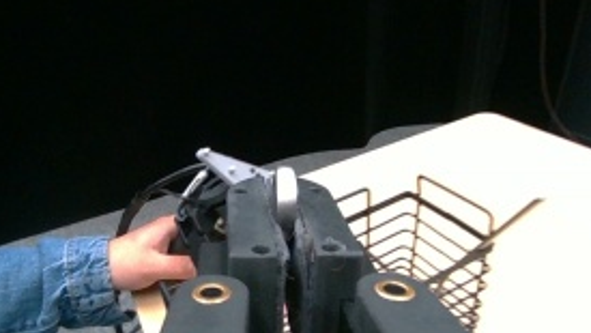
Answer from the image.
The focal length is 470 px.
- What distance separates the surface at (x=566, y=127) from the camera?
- 1.623m
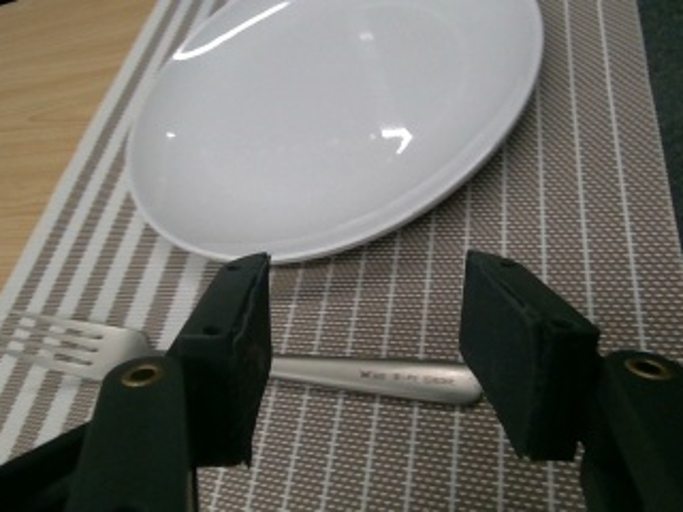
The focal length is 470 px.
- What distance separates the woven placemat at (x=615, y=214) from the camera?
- 0.162m
